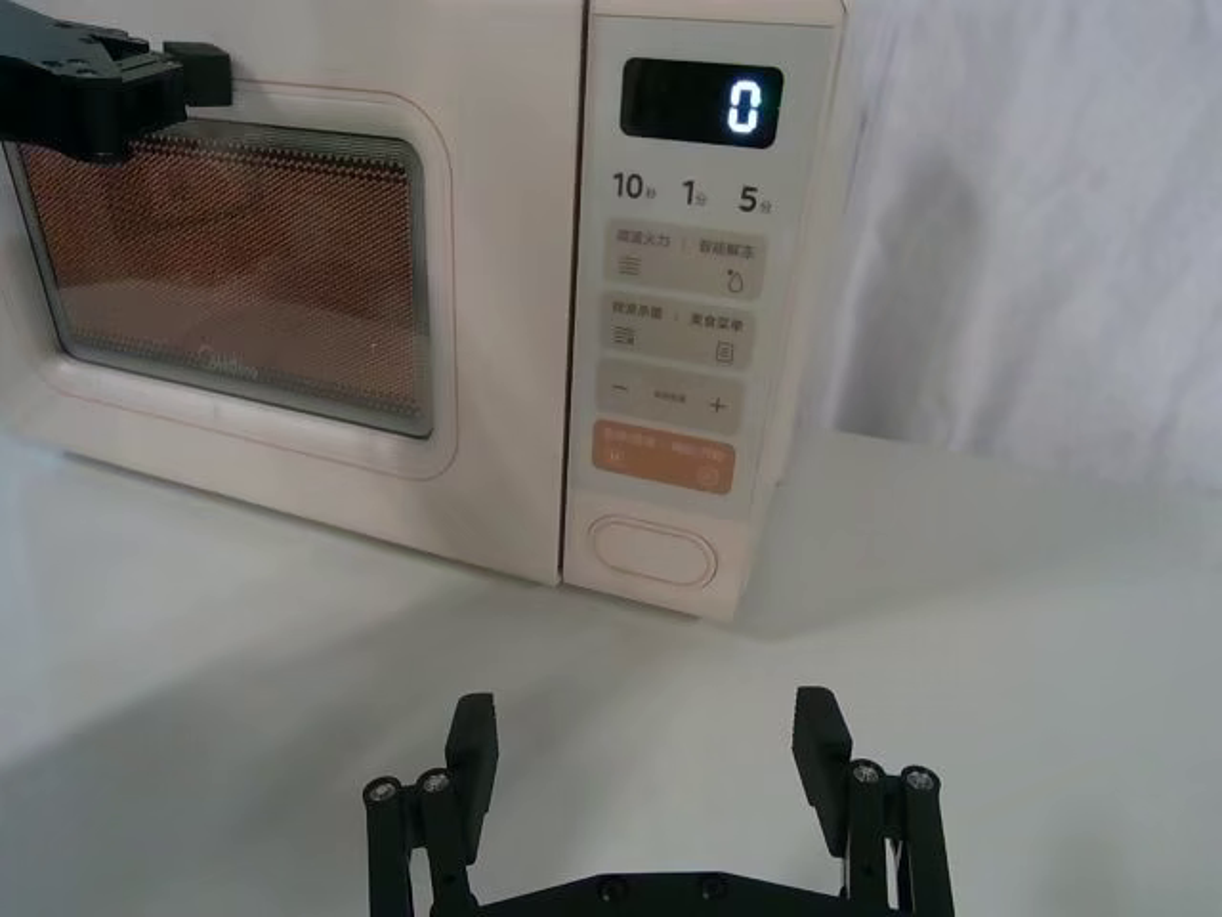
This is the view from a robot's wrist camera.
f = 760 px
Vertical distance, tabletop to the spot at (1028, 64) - 24 cm
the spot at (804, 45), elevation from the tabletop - 24 cm
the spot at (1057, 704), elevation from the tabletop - 0 cm
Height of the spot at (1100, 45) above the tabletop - 26 cm
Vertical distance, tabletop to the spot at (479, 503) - 4 cm
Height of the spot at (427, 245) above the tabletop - 16 cm
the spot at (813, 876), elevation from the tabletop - 0 cm
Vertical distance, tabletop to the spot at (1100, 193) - 17 cm
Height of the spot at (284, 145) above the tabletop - 19 cm
